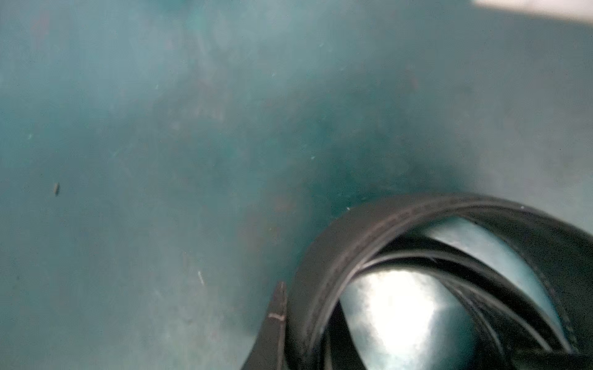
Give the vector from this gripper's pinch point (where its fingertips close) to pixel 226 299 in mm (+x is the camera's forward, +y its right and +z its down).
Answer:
(13, -35, 8)

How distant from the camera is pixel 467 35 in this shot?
10.2 cm

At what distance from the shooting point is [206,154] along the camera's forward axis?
115mm

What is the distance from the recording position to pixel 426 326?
97mm

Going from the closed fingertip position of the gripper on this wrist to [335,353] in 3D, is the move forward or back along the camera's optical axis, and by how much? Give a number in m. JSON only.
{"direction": "back", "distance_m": 0.038}

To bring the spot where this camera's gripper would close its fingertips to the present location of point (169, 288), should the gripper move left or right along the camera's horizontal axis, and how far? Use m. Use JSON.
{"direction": "left", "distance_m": 0.068}

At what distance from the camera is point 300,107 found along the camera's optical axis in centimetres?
11.0

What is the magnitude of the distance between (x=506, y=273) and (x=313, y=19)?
0.497 feet

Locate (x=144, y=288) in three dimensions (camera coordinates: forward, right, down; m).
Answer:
(0.114, -0.083, 0.056)

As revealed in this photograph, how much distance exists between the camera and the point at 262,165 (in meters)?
0.111

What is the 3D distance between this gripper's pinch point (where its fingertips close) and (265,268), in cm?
2.1

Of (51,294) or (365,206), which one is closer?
(365,206)

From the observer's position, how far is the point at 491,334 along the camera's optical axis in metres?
0.093

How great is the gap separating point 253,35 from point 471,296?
161 millimetres

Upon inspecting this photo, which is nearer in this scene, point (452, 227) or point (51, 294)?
point (452, 227)

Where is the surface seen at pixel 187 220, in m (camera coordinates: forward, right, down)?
(0.114, -0.059, 0.020)

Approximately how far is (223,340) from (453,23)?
0.191 m

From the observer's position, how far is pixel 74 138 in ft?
0.410

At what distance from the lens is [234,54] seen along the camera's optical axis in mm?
116

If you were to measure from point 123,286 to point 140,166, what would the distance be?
0.209 feet

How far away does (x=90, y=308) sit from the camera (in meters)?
0.117

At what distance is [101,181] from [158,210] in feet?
0.131

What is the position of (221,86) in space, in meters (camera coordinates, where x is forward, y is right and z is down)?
(0.116, -0.041, -0.050)

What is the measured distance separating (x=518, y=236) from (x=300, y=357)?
10.3 centimetres
